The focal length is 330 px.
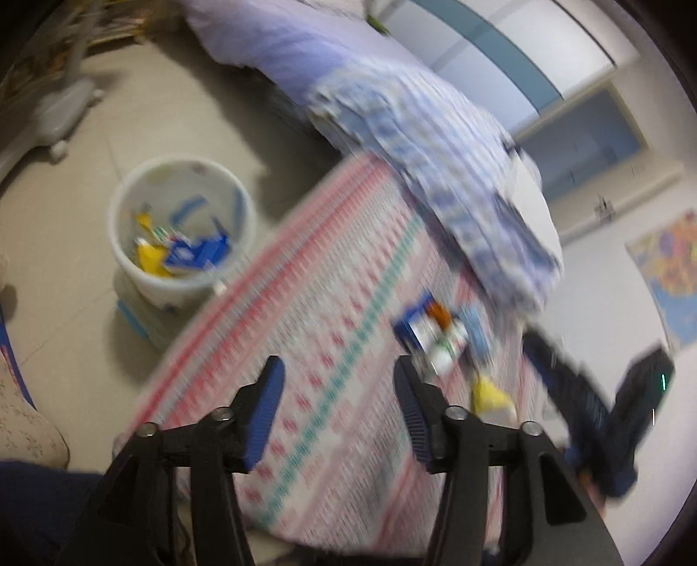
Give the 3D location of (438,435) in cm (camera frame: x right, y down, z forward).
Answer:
(2.6, 3.8, 6.3)

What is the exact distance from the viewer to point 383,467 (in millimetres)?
296

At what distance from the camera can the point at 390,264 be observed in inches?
16.69

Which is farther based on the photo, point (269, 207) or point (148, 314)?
point (269, 207)

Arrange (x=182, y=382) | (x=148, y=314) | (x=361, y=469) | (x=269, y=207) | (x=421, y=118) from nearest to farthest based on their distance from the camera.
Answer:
(x=182, y=382) < (x=361, y=469) < (x=148, y=314) < (x=421, y=118) < (x=269, y=207)

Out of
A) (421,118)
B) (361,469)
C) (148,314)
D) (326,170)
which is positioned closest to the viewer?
(361,469)

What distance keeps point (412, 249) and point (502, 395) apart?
0.312m

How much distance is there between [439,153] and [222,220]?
0.412m

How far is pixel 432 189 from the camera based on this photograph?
18.84 inches

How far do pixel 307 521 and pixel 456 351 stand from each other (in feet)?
1.044

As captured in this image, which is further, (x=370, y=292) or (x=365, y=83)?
(x=365, y=83)

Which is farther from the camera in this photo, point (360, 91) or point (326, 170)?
point (326, 170)

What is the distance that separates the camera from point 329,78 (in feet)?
1.651

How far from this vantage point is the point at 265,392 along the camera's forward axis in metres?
0.084

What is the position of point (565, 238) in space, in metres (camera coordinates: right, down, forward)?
(1.841, -0.452, 1.640)

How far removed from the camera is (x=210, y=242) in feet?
1.121

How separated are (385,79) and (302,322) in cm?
52.5

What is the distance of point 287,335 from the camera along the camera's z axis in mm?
291

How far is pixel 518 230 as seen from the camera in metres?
0.473

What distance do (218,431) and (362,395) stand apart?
0.276 m

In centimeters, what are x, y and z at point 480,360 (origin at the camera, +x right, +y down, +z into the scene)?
(23.9, 11.4, 41.3)

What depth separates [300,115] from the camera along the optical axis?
85.7 cm

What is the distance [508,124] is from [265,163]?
2.191 meters
